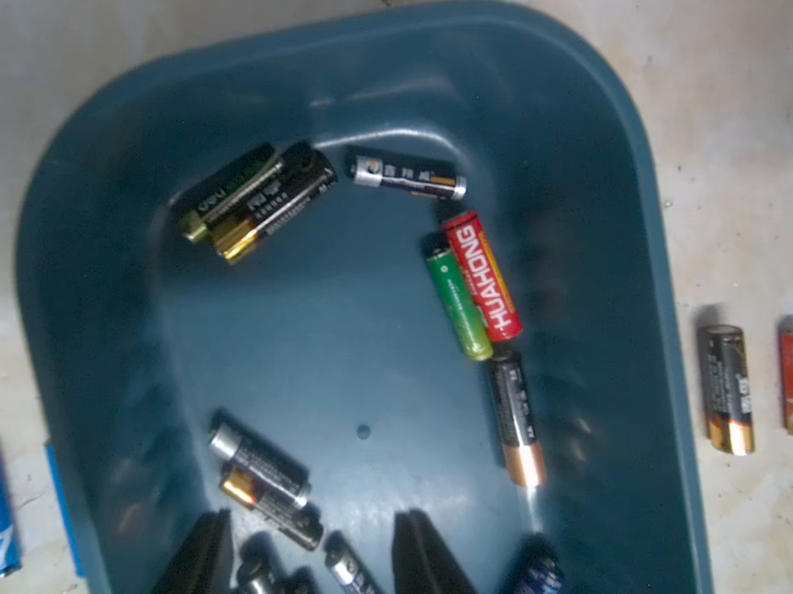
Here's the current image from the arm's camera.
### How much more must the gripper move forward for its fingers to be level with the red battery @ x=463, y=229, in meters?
0.098 meters.

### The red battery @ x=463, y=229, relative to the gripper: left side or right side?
Right.

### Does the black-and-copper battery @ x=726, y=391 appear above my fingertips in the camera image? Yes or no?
Yes.

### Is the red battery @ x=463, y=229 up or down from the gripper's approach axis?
Up.

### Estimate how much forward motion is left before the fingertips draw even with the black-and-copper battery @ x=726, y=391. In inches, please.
3.4 inches.

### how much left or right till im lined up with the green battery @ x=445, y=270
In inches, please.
Right by 1.8 inches.

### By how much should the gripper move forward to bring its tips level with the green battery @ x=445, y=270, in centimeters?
9.5 centimeters.

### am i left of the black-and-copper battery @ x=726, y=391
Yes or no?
Yes.

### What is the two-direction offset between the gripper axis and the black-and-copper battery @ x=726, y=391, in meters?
Right by 0.165 meters, down by 0.041 meters.

